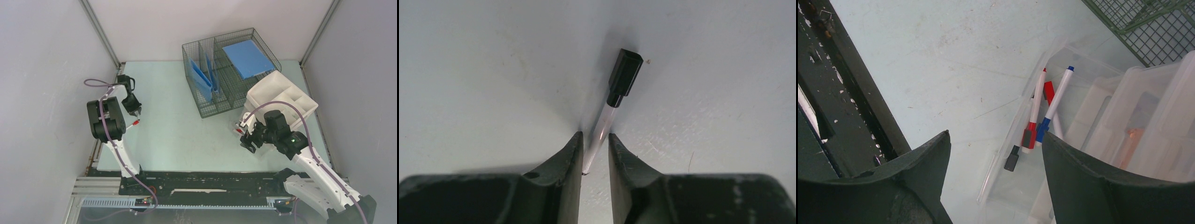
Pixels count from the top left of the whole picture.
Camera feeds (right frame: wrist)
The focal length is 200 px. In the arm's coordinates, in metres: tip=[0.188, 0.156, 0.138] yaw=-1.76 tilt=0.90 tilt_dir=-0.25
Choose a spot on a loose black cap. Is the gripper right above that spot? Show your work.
Loose black cap: at (1012, 161)
Where the gripper would land: (988, 125)
Error right in the picture: about 0.030 m
Error up in the picture: about -0.047 m
Picture right, in the arm's axes = (cos(yaw), sin(yaw)) = (cos(-1.76), sin(-1.76)) = (-0.188, -0.982)
Picture up, in the arm's axes = (-sin(yaw), cos(yaw)) = (0.982, -0.188)
Move = error right * picture right + error up * picture up = 0.030 * (-0.188, -0.982) + (-0.047) * (0.982, -0.188) = (-0.052, -0.021) m
Target = tip + move = (0.188, 0.156) + (-0.052, -0.021) = (0.136, 0.135) m
Length of the move = sqrt((-0.052)^2 + (-0.021)^2) = 0.056 m
Lined up (within 0.02 m)? 0.056 >= 0.02, so no
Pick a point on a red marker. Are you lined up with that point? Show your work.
Red marker: at (1035, 109)
Where the gripper would land: (988, 125)
Error right in the picture: about 0.060 m
Error up in the picture: about 0.021 m
Picture right, in the arm's axes = (cos(yaw), sin(yaw)) = (cos(-1.76), sin(-1.76)) = (-0.188, -0.982)
Picture up, in the arm's axes = (-sin(yaw), cos(yaw)) = (0.982, -0.188)
Move = error right * picture right + error up * picture up = 0.060 * (-0.188, -0.982) + 0.021 * (0.982, -0.188) = (0.009, -0.063) m
Target = tip + move = (0.188, 0.156) + (0.009, -0.063) = (0.197, 0.093) m
Length of the move = sqrt(0.009^2 + (-0.063)^2) = 0.064 m
Lined up (within 0.02 m)? 0.064 >= 0.02, so no
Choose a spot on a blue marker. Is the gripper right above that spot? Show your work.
Blue marker: at (1055, 100)
Where the gripper would land: (988, 125)
Error right in the picture: about 0.084 m
Error up in the picture: about 0.032 m
Picture right, in the arm's axes = (cos(yaw), sin(yaw)) = (cos(-1.76), sin(-1.76)) = (-0.188, -0.982)
Picture up, in the arm's axes = (-sin(yaw), cos(yaw)) = (0.982, -0.188)
Move = error right * picture right + error up * picture up = 0.084 * (-0.188, -0.982) + 0.032 * (0.982, -0.188) = (0.016, -0.089) m
Target = tip + move = (0.188, 0.156) + (0.016, -0.089) = (0.204, 0.067) m
Length of the move = sqrt(0.016^2 + (-0.089)^2) = 0.090 m
Lined up (within 0.02 m)? 0.090 >= 0.02, so no
